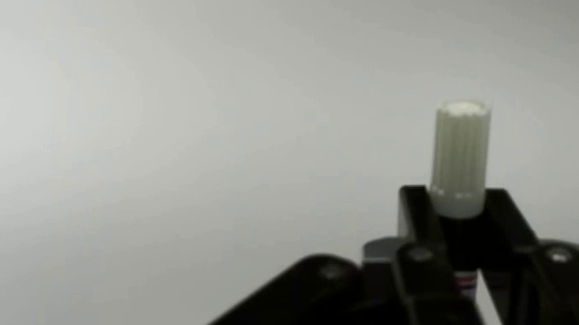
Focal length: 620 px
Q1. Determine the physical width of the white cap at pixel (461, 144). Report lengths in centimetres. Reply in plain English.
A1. roughly 1.4 centimeters

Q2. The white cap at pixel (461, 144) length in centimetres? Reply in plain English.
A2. 3.2 centimeters or so.

